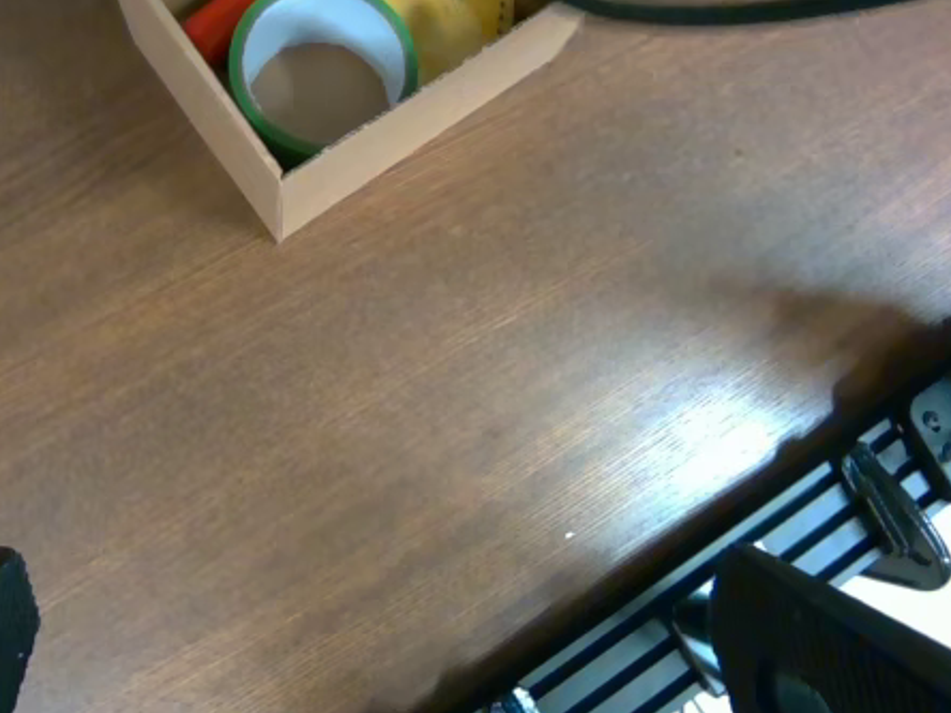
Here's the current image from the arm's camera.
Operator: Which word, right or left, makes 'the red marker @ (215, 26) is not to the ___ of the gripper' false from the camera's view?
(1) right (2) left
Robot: (2) left
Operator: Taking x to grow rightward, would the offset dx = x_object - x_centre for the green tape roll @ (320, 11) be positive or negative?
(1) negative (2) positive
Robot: (1) negative
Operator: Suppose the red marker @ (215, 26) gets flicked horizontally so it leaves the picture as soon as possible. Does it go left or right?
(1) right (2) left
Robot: (2) left
